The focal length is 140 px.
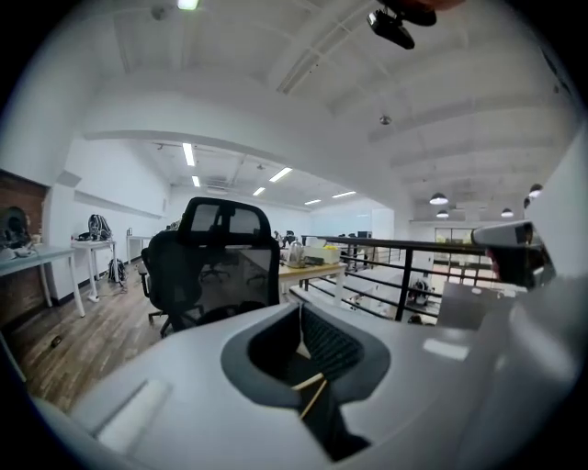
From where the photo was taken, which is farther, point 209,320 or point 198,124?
point 198,124

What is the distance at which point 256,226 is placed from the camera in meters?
0.558

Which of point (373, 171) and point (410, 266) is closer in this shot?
point (410, 266)

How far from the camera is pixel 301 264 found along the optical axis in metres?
1.096

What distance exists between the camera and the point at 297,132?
6.563 feet

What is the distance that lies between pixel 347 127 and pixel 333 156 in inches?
42.15

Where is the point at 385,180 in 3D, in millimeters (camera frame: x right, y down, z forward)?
(2807, -1768, 3892)

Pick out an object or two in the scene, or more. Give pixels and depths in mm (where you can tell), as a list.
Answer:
- hanger (314, 391)
- chair (216, 265): 445 mm

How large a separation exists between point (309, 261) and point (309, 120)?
97.95 inches

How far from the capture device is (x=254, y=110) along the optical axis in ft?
5.133

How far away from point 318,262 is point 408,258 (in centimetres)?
80.0

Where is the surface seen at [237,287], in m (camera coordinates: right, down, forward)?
(-0.235, 0.204, 0.486)

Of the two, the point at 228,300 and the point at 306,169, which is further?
the point at 306,169

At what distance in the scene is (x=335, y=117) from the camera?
2.448 meters

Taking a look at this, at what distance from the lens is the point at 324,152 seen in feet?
7.798

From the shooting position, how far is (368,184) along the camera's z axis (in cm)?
335.2

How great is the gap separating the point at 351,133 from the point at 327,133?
0.892 m

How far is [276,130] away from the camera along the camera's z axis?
1.801m
